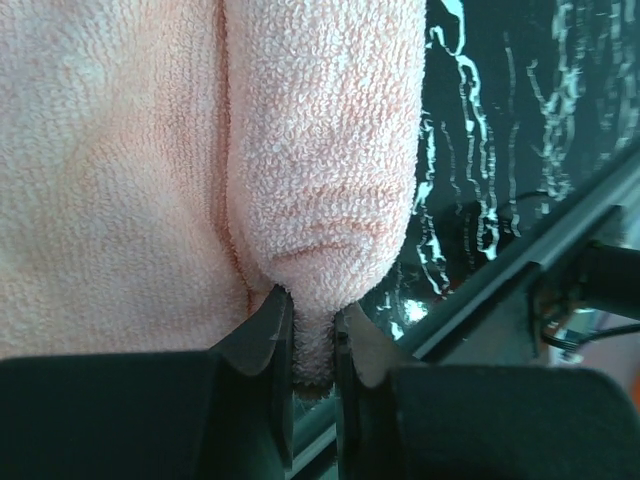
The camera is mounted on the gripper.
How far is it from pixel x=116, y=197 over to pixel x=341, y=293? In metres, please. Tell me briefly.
Measured point to point, pixel x=116, y=197 and pixel x=341, y=293 are 0.077 metres apart.

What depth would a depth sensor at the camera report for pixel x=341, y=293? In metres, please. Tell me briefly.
Pixel x=341, y=293 appears at a camera distance of 0.120 metres.

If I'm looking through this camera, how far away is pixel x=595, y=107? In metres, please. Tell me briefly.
In camera coordinates, pixel x=595, y=107 has a depth of 0.354 metres.

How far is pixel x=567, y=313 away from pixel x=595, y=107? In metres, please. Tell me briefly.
The vector from pixel x=567, y=313 to pixel x=595, y=107 has a length of 0.192 metres.

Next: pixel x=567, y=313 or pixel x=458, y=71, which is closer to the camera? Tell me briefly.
Out of pixel x=567, y=313 and pixel x=458, y=71, closest to the camera is pixel x=458, y=71.

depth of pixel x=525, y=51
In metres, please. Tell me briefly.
In this image, the depth of pixel x=525, y=51 is roughly 0.267 metres.

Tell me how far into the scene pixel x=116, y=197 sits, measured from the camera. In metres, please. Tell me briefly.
Pixel x=116, y=197 appears at a camera distance of 0.122 metres.

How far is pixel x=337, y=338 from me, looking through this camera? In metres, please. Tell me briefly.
Pixel x=337, y=338 lies at roughly 0.104 metres from the camera.

